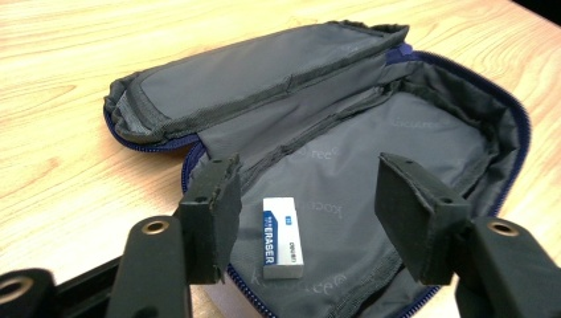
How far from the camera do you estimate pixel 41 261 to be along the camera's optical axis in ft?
0.463

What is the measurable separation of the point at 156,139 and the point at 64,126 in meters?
0.091

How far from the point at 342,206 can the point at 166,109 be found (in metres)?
0.117

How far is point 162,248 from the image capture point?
62mm

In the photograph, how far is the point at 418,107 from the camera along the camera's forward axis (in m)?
0.226

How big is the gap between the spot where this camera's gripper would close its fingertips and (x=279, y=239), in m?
0.046

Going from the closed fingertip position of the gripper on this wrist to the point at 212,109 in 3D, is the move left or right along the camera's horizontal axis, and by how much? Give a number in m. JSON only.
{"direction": "left", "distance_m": 0.046}

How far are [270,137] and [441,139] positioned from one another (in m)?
0.125

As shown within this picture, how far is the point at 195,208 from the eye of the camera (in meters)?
0.073

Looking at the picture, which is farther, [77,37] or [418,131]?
[77,37]

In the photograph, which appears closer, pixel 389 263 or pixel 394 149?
pixel 389 263

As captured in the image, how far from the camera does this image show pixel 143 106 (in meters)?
0.169

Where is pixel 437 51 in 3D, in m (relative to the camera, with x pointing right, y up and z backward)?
(0.168, 0.114, -0.302)

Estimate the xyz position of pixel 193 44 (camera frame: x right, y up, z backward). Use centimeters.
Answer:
(-7.7, 10.2, -25.6)

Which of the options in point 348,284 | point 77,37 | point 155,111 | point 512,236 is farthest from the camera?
point 77,37

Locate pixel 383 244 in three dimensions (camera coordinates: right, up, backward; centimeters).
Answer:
(5.6, -4.7, -15.5)

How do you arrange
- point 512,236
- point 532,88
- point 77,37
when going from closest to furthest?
point 512,236 → point 77,37 → point 532,88

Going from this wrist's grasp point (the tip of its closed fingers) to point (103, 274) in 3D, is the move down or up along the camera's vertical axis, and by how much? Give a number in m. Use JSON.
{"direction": "down", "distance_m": 0.020}

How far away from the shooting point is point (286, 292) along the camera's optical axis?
136mm

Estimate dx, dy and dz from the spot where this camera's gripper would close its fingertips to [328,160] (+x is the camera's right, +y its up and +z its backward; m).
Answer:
(0.022, 0.005, -0.077)

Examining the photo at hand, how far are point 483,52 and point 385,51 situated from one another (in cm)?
18.2

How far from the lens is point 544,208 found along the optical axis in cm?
19.9

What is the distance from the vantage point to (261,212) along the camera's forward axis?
16.3cm

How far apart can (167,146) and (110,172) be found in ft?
0.169

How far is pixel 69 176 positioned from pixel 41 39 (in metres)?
0.146

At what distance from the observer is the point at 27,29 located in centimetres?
23.8

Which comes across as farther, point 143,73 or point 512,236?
point 143,73
